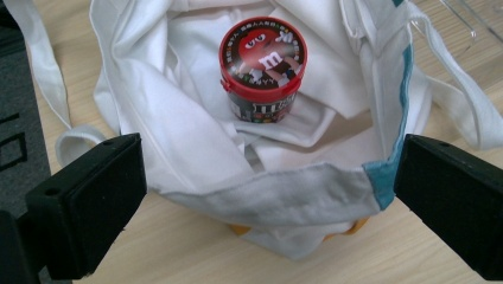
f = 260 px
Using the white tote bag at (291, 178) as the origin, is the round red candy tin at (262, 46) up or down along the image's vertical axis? up
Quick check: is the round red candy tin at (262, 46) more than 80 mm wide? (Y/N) N
